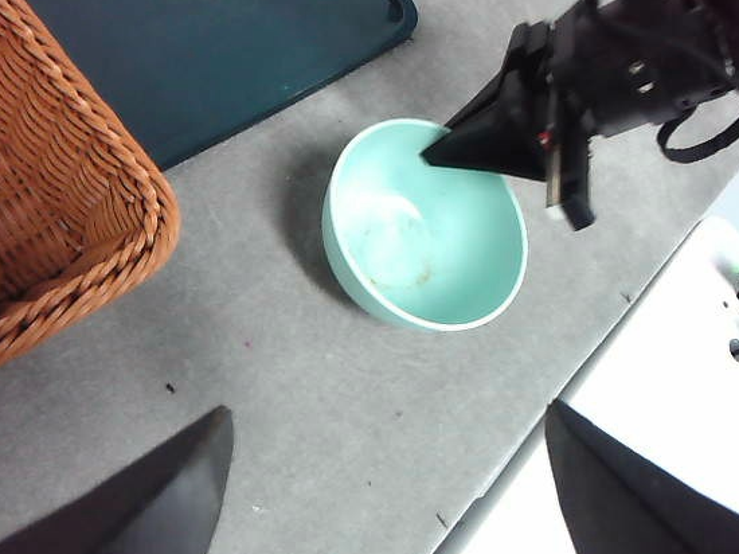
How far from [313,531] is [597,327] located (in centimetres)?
23.8

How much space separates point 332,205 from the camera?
302mm

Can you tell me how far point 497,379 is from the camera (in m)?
0.376

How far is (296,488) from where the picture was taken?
308 millimetres

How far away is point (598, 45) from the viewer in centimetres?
28.0

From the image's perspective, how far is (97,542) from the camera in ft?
0.254

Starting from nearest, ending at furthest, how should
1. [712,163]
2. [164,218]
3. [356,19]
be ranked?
[164,218]
[356,19]
[712,163]

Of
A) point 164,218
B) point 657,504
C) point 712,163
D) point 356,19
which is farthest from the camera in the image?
point 712,163

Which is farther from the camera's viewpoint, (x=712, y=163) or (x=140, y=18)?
(x=712, y=163)

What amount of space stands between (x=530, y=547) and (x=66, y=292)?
27.4 cm

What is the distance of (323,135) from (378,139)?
0.059m

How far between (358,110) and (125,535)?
0.355 m

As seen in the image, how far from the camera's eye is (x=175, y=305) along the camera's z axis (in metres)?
0.316

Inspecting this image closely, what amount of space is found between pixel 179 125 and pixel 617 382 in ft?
1.057

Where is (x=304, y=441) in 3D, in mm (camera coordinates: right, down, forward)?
(-34, 85, 318)

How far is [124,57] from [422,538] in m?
0.311

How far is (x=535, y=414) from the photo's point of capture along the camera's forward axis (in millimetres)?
377

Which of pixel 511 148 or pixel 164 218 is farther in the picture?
pixel 511 148

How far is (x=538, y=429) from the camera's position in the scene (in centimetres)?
37.6

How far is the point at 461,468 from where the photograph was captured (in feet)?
1.134

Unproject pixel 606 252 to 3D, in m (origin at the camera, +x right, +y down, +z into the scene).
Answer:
(0.177, -0.019, 0.451)

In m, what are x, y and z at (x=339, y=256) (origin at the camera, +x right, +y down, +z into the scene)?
(-0.015, -0.010, 0.307)

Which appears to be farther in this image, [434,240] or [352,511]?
[434,240]
